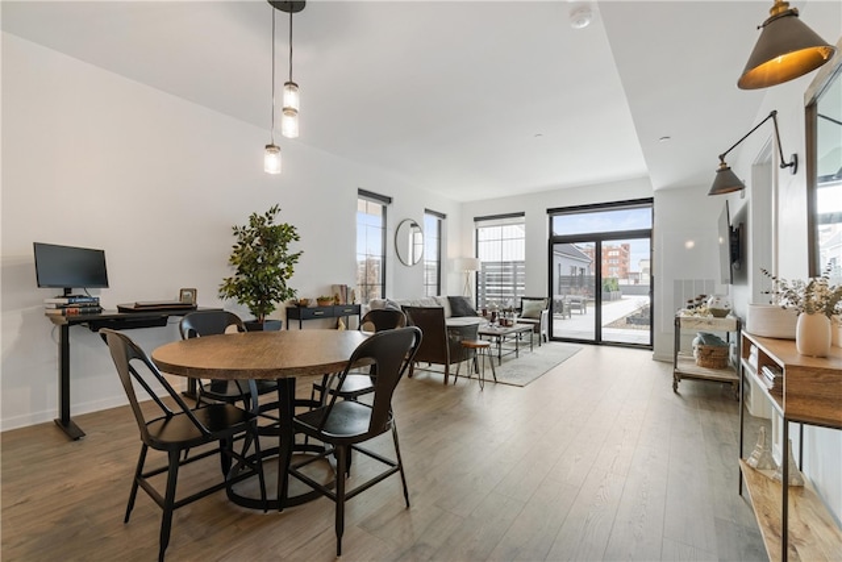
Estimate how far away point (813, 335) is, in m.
1.395
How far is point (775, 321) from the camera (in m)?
1.786
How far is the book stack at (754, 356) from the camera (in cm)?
189.3
